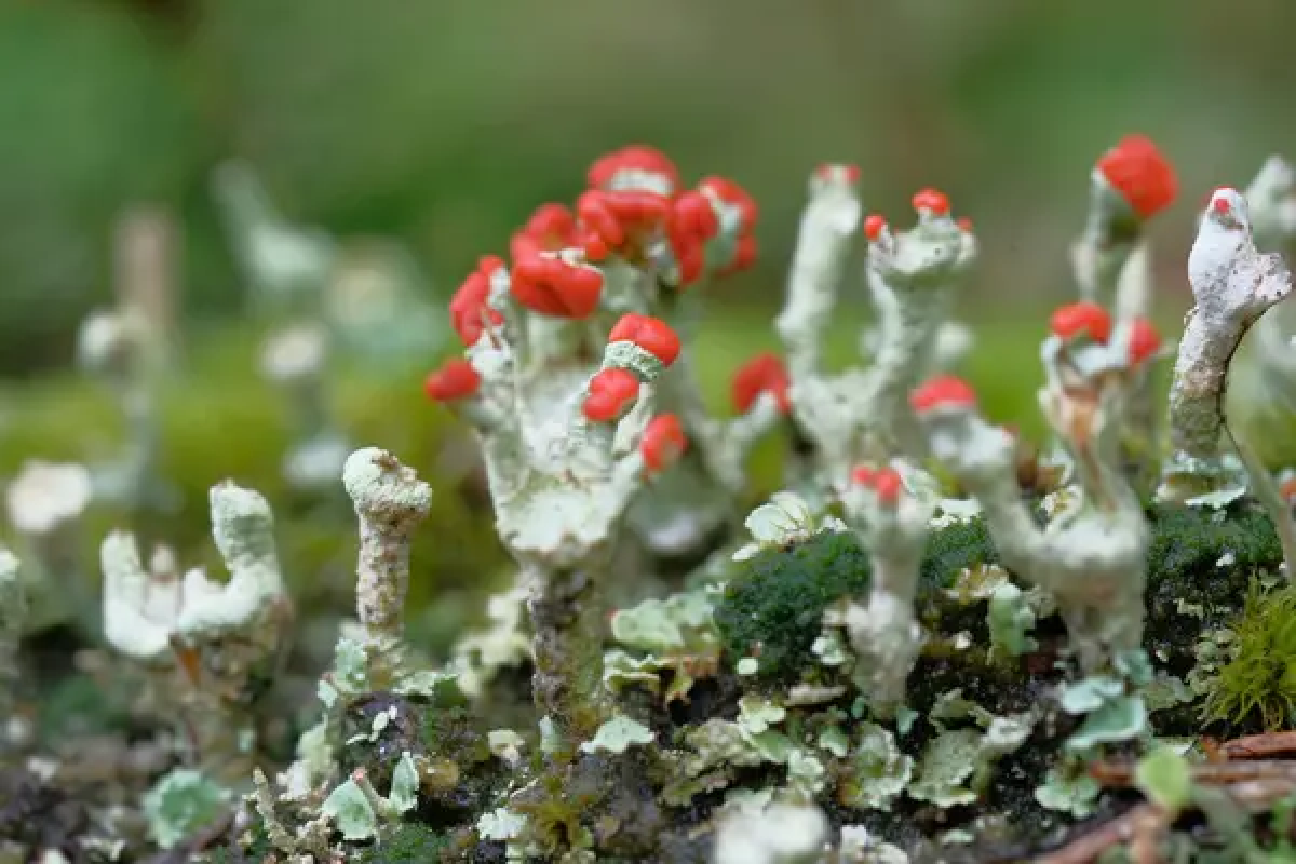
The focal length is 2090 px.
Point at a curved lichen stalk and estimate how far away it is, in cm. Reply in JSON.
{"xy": [567, 484], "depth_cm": 7.5}
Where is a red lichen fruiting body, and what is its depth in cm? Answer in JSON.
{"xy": [556, 286], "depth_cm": 8.2}
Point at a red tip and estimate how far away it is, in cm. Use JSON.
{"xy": [631, 163], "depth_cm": 9.1}
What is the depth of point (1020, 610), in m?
0.075
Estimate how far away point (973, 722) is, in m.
0.076
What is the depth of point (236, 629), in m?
0.086
